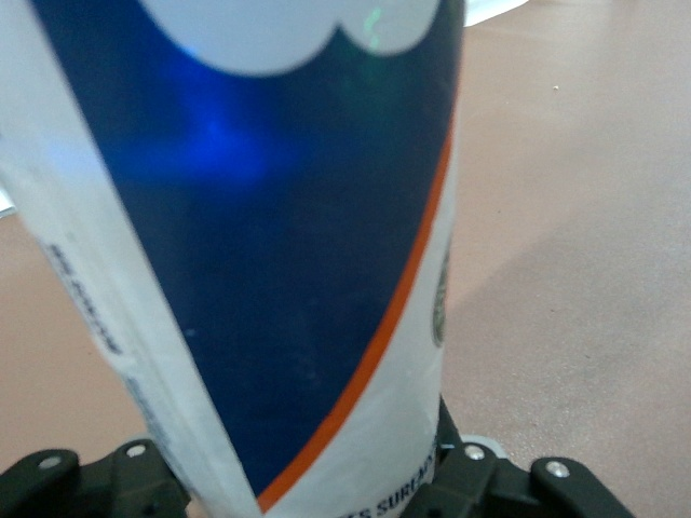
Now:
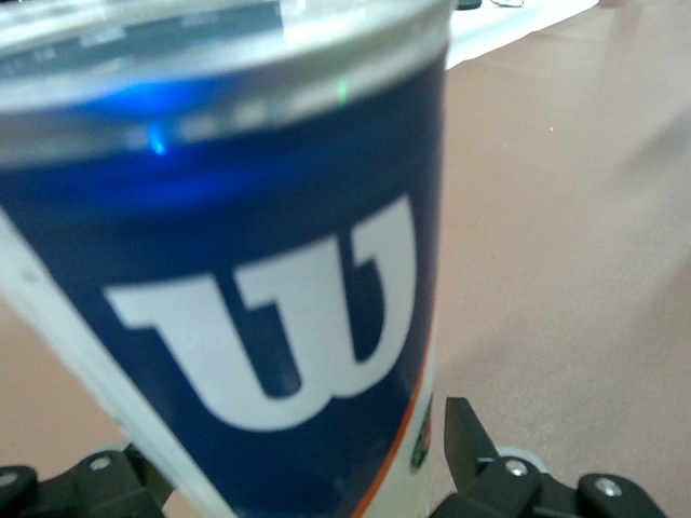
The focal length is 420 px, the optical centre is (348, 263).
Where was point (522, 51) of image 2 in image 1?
[521, 17]
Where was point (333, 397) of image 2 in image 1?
moved
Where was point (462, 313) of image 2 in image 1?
[461, 268]
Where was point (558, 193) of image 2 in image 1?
[565, 147]
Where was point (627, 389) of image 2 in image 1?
[654, 343]
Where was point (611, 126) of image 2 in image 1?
[620, 82]
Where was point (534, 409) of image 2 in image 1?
[546, 368]
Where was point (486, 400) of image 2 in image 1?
[489, 360]
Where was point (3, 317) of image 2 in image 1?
out of view
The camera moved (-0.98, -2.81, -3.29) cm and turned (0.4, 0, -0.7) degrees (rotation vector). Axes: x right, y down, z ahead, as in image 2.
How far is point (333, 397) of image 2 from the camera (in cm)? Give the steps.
Same point in image 1: it moved, so can't triangulate
Estimated depth ≈ 12.2 cm
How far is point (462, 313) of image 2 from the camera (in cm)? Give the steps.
Same point in image 1: (461, 268)
Lens distortion: small
Without the rotation = (461, 268) rotated by (-0.4, 0, 0.7) degrees = (461, 272)
Shift in y = 272 - 313 = -41 px
Pixels from centre = 272 - 263 = 9 px
Depth = (focal length · move down - pixels from centre · move ahead) / shift = (420 · (-2.81) - 9 · (-3.29)) / (-41) = (-1180.2 - (-29.61)) / (-41) = -1150.59 / (-41) = 28.1 cm
